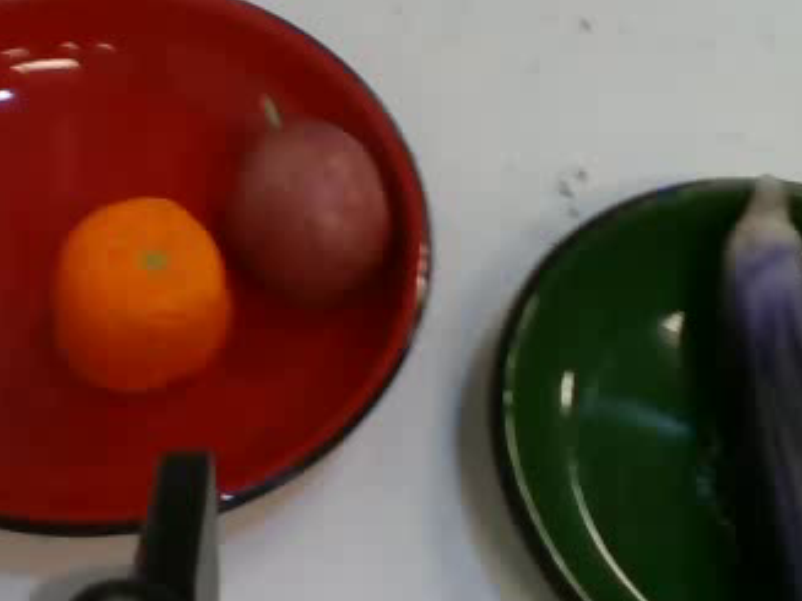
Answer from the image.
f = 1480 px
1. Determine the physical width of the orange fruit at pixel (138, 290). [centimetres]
Roughly 6.2 cm.
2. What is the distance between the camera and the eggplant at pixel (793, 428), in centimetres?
Roughly 51.4 cm.
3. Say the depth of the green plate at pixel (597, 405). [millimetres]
Roughly 550 mm.
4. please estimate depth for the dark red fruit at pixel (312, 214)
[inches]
Roughly 20.8 in.
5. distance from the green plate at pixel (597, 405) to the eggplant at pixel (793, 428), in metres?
Roughly 0.069 m.
